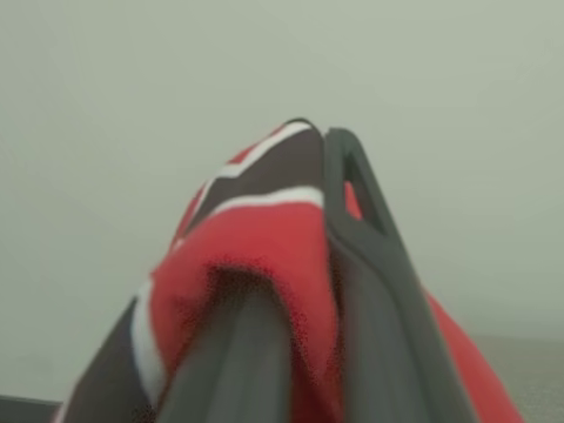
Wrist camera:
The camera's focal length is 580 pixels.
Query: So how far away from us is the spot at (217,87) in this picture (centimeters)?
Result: Around 70.6 centimeters.
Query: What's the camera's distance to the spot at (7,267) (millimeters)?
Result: Around 826 millimeters.
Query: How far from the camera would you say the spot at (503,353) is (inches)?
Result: Around 22.2 inches.
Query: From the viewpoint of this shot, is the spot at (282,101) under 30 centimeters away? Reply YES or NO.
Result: NO.
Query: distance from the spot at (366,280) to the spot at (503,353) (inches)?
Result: Around 21.3 inches.
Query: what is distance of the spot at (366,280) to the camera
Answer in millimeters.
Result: Around 79 millimeters.
